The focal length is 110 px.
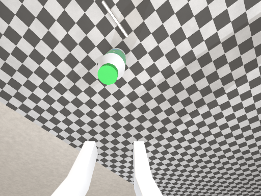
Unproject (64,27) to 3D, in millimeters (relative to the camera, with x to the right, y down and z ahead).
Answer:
(-145, -155, 249)

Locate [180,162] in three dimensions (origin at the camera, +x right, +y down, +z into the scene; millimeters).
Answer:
(223, 286, 505)

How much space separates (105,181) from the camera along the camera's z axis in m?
2.175

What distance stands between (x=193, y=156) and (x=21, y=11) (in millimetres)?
698

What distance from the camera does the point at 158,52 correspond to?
276 mm

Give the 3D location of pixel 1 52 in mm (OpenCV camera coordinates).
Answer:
(-312, -109, 275)

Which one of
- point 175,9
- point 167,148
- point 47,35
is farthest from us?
point 167,148

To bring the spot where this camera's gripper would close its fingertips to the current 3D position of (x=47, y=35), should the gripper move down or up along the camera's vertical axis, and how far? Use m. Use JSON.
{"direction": "up", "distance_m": 0.178}

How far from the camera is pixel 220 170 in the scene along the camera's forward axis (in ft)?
1.766

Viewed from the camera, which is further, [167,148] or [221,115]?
[167,148]

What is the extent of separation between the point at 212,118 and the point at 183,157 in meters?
0.221

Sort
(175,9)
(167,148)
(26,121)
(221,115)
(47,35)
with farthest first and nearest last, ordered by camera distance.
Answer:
(26,121), (167,148), (221,115), (47,35), (175,9)

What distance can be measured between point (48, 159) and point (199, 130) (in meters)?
2.271

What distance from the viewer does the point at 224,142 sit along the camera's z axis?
43.9cm

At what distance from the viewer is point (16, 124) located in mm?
1442

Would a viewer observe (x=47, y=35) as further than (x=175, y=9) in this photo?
Yes

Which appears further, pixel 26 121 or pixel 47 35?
pixel 26 121

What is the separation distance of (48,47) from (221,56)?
0.421 meters

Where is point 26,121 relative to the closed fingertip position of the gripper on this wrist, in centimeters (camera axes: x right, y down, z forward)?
(-128.1, 25.8, 133.2)

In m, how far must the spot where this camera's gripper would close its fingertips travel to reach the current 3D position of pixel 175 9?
0.285

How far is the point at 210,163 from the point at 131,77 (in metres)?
0.537

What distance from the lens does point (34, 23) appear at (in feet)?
0.807

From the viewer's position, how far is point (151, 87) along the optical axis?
1.053 ft

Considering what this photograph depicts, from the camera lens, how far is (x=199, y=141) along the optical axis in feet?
1.425

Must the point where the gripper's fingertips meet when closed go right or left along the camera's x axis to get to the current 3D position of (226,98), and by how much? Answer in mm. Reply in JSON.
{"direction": "right", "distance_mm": 299}

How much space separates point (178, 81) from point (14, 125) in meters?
2.010

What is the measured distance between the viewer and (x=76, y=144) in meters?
0.444
